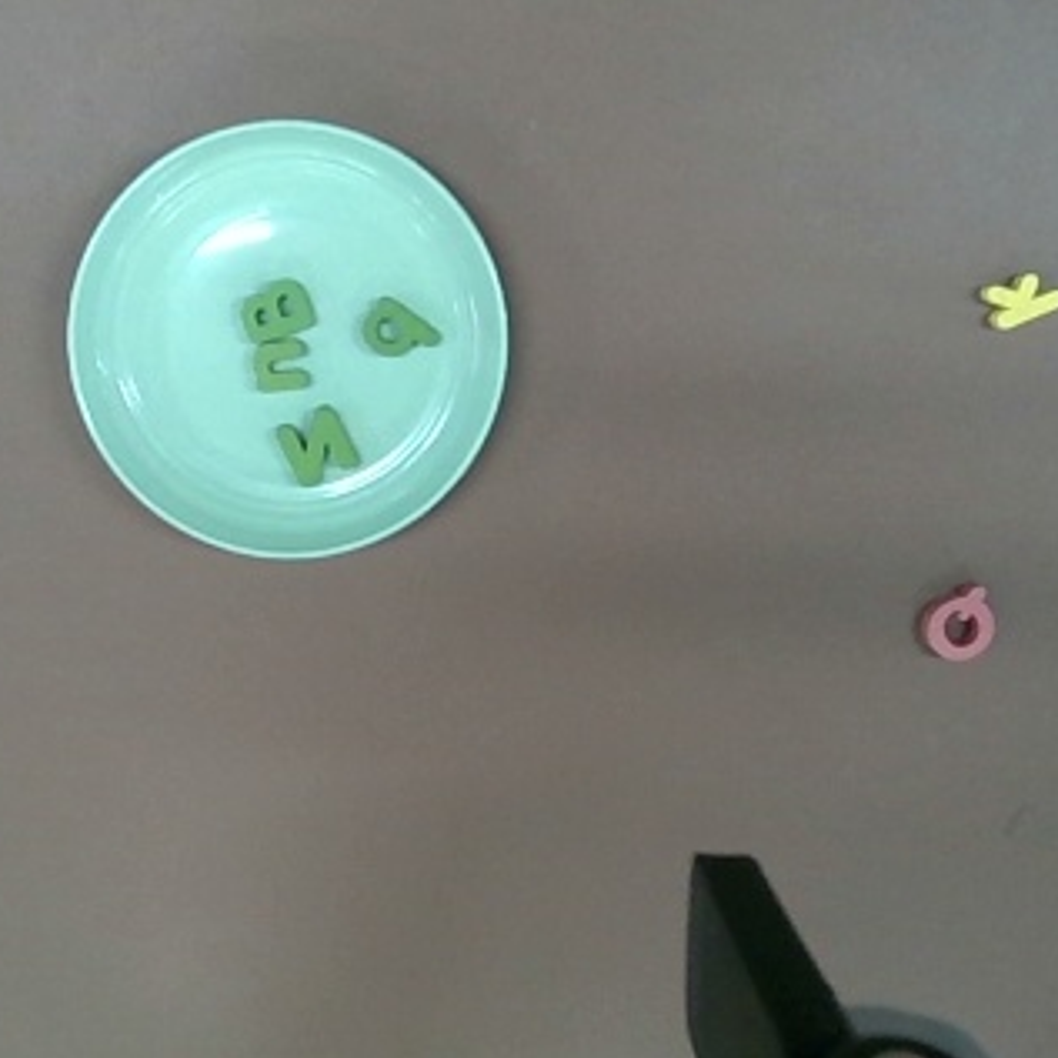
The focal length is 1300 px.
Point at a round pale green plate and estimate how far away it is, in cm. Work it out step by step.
Pixel: (305, 238)
Edge pixels: (68, 338), (505, 338)
Apparent span = 505 - 68 = 437 px
Real span ≈ 19.9 cm
Depth = focal length × real span / apparent span = 1300 × 19.9 / 437 = 59.2 cm
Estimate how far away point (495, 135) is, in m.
0.596
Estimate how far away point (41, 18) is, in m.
0.586
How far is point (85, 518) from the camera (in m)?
0.627
